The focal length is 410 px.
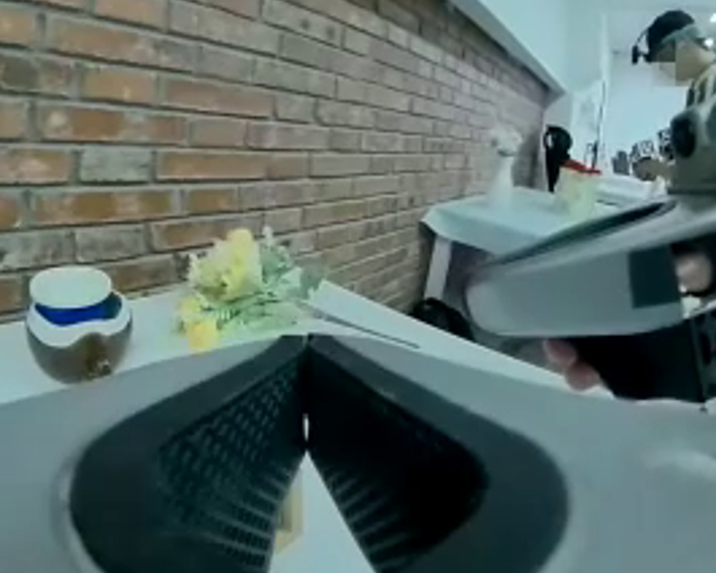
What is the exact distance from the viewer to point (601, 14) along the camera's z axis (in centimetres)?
220.2

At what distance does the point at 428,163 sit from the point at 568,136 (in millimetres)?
1567

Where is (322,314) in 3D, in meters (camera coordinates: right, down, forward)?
(-0.045, 0.037, 0.545)

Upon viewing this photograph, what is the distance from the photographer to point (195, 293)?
0.48m

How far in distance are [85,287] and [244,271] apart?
19.0 cm

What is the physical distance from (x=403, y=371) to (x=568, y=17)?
10.134 feet

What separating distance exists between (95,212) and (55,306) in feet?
0.85

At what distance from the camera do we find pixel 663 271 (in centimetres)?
11.8

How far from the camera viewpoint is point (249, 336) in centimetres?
49.1

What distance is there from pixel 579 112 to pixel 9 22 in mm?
3241

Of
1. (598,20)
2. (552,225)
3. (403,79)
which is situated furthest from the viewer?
(598,20)

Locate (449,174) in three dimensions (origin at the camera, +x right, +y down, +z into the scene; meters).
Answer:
(0.349, -0.402, 1.477)

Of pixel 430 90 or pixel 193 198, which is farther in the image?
pixel 430 90

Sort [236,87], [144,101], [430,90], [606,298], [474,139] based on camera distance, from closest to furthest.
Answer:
[606,298] < [144,101] < [236,87] < [430,90] < [474,139]

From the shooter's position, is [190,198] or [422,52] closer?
[190,198]

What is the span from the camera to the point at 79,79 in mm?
406

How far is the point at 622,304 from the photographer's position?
0.12m

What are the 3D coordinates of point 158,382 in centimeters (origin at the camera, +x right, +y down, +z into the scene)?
(-4.4, 2.4, 8.9)

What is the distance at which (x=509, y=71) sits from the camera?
69.07 inches

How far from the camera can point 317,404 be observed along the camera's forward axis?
11.5 cm

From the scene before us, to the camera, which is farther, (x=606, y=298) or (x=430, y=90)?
(x=430, y=90)

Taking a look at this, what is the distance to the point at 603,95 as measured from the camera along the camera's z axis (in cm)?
282.3

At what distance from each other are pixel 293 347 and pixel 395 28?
3.453 feet
